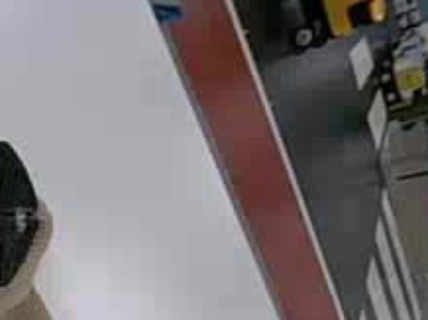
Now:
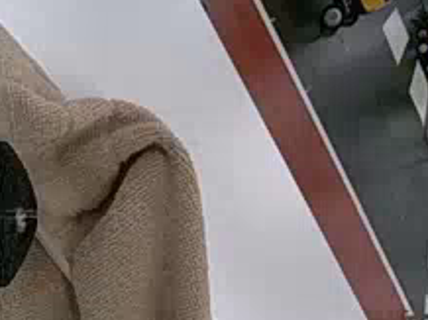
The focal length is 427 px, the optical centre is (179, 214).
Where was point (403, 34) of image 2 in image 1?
[368, 62]
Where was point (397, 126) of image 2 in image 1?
[354, 149]
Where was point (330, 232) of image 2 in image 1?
[278, 243]
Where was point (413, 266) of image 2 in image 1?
[352, 282]
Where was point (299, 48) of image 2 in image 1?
[268, 62]
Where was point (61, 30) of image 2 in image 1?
[20, 37]
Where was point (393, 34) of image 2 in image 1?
[359, 61]
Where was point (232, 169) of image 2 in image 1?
[168, 178]
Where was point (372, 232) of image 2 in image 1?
[317, 247]
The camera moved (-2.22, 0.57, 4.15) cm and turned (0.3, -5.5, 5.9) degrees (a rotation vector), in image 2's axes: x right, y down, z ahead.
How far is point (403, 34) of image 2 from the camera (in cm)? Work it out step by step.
Match in image 1: (368, 62)
Lens distortion: small
Without the rotation = (368, 62) rotated by (-0.3, 5.5, -5.9) degrees = (401, 36)
Shift in x = 401 - 403 = -2 px, too small to triangulate
Estimated depth ≈ 689.4 cm
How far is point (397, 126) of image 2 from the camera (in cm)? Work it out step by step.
Match in image 1: (354, 149)
Lens distortion: small
Without the rotation = (354, 149) rotated by (-0.3, 5.5, -5.9) degrees = (396, 128)
Shift in y = 128 - 126 = 2 px, too small to triangulate
Estimated depth ≈ 478.0 cm
